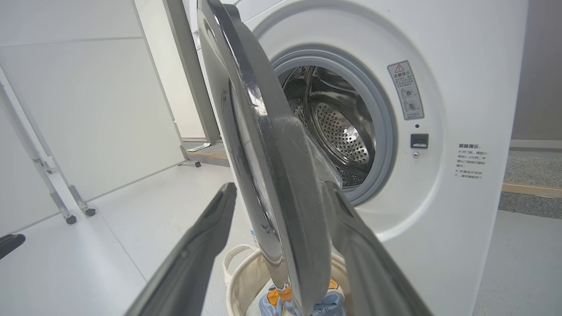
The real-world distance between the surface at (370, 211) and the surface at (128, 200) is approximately 1.89 meters.
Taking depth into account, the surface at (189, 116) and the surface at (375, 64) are 2.29 meters apart.
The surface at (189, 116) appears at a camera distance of 2.31 meters.
